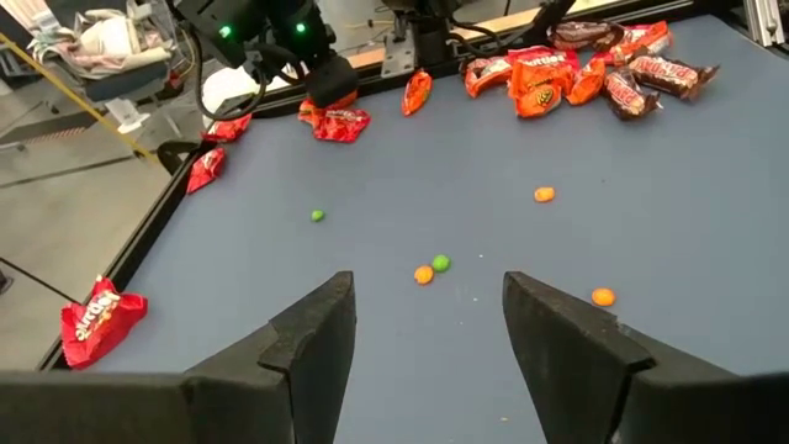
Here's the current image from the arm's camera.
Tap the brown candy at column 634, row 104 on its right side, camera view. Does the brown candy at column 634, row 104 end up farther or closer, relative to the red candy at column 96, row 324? Closer.
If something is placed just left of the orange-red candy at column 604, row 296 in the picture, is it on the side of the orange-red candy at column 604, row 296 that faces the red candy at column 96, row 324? Yes.
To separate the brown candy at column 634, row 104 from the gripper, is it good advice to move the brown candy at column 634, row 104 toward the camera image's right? Yes.
